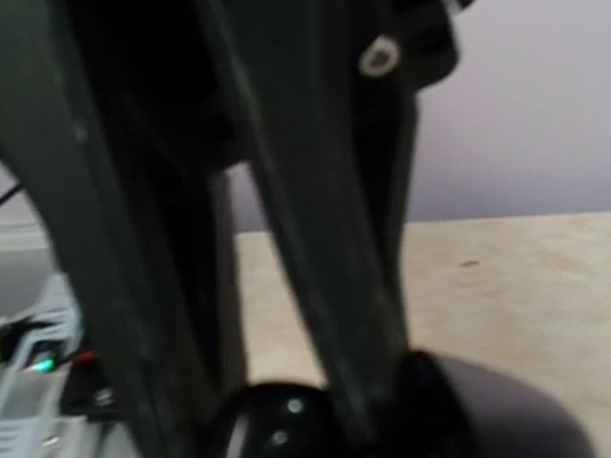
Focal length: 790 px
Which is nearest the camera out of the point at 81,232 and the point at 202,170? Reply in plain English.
That's the point at 81,232.

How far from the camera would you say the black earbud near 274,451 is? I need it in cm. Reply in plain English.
7.7 centimeters.

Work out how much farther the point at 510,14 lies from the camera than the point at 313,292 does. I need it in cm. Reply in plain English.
Roughly 63.2 centimeters farther from the camera.

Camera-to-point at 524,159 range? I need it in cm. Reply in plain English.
It's about 77.3 centimeters away.

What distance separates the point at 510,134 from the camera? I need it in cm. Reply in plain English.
About 76.1 centimeters.

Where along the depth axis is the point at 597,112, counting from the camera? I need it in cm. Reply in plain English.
Roughly 75.6 centimeters from the viewpoint.

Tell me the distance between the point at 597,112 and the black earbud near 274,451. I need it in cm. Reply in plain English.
Approximately 75.2 centimeters.

